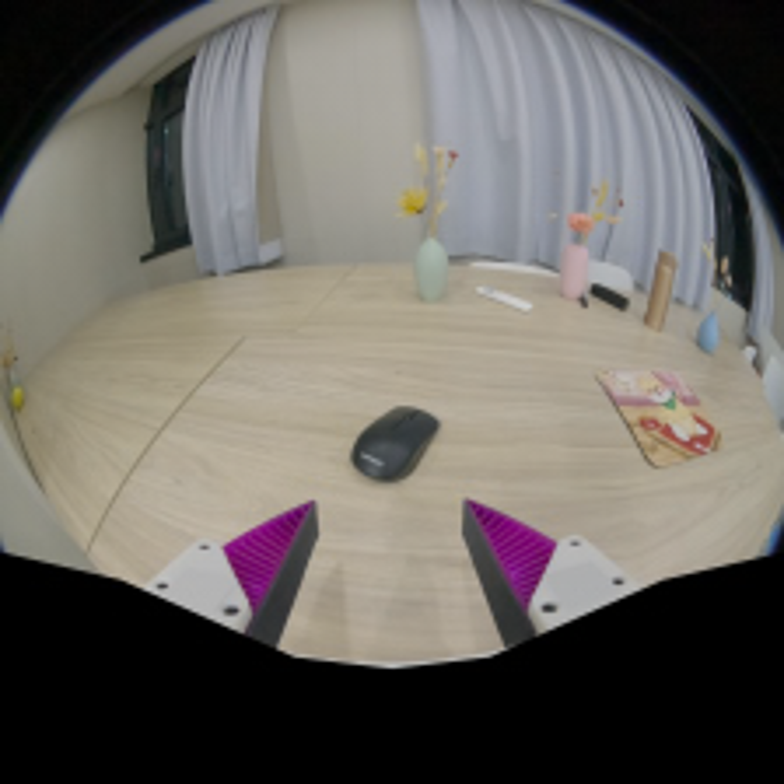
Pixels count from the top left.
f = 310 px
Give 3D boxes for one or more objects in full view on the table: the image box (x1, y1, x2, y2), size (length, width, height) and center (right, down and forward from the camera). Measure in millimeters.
- black computer mouse: [354, 406, 438, 483], [86, 54, 33], [6, 53, 300] mm

